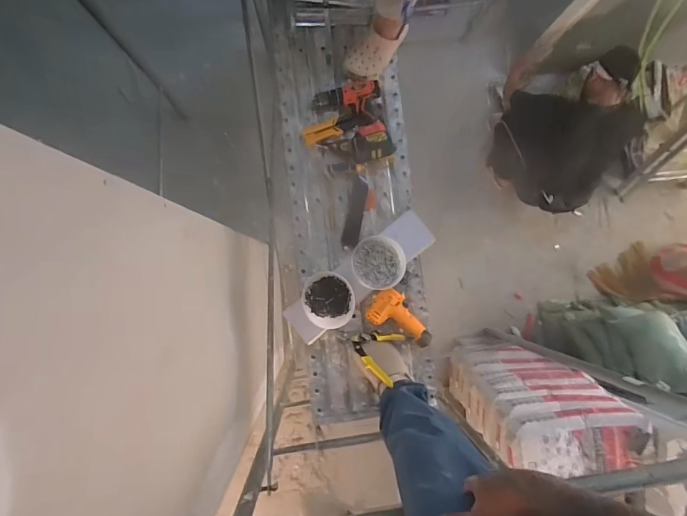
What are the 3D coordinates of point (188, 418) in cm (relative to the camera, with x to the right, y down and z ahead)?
(-29.4, 30.5, 77.2)

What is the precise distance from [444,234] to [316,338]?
1602 mm

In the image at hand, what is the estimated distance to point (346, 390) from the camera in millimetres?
1235

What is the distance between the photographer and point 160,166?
6.679 ft

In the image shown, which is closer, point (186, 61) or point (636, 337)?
point (636, 337)

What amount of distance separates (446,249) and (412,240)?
1.419 meters

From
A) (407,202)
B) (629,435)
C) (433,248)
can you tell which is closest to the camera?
(407,202)

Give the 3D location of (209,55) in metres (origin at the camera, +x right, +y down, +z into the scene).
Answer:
(-0.749, -1.134, 2.283)

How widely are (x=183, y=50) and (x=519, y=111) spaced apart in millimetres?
1876

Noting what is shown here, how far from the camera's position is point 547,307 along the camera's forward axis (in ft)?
8.122

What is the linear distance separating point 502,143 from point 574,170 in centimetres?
45.9

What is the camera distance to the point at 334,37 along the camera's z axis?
49.74 inches

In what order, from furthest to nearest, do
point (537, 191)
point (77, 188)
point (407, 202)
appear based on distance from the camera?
point (537, 191), point (407, 202), point (77, 188)

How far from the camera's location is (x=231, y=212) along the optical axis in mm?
2436

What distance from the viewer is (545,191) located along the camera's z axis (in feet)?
7.126

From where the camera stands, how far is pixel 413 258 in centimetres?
124.5

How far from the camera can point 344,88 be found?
1.214 metres

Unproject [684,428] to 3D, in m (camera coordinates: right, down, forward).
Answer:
(1.240, 0.622, 1.483)

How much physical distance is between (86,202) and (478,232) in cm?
232.7

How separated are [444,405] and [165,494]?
3.179 feet

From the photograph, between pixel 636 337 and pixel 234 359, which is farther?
pixel 636 337

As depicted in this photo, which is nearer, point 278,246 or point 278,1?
point 278,1

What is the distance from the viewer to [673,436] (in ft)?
4.965
